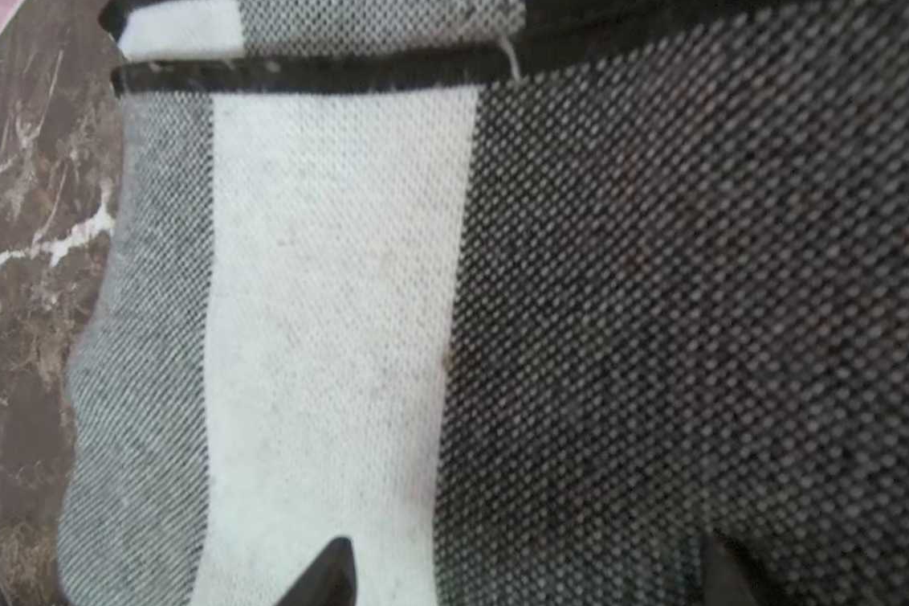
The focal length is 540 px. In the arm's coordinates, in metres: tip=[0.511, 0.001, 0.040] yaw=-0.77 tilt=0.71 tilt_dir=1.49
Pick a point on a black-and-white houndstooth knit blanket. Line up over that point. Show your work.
Black-and-white houndstooth knit blanket: pixel (690, 185)
Where the gripper would land: (545, 556)
Offset right in the picture ≈ 0.027 m
Offset up in the picture ≈ 0.063 m
Picture right, in the arm's axes = (cos(yaw), sin(yaw)) = (cos(-0.77), sin(-0.77)) = (0.718, -0.696)
Picture up, in the arm's axes = (-sin(yaw), cos(yaw)) = (0.696, 0.718)
Move = offset right × picture right + offset up × picture up = 0.027 × (0.718, -0.696) + 0.063 × (0.696, 0.718) = (0.063, 0.026) m
Goal = tip + move = (0.511, 0.001) + (0.063, 0.026) = (0.574, 0.027) m
Distance to move = √(0.063² + 0.026²) = 0.068 m
Lined up to begin with (within 0.02 m)? 0.068 ≥ 0.02, so no
